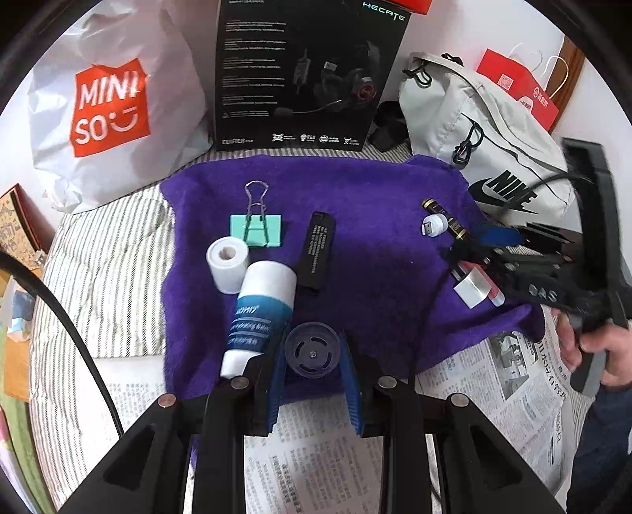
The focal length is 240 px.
The spot at pixel 381,80 lies at roughly 22.2 cm from the camera.
Measured from the camera, the spot at pixel 166,133 is 17.8 cm away.
The segment joining the spot at pixel 139,265 and the spot at pixel 410,179 has a length of 30.7 cm.
A string stretched from the spot at pixel 166,133 to the spot at pixel 381,80 would measure 25.7 cm.
Between the spot at pixel 183,323 and the spot at pixel 139,265, the one that lies farther from the camera is the spot at pixel 139,265.
From where the picture was taken, the spot at pixel 163,286 is about 13.8 cm away.
The spot at pixel 147,128 and the spot at pixel 183,323 are 17.6 cm apart.
Looking through the camera, the spot at pixel 147,128 is about 15.0 cm away.
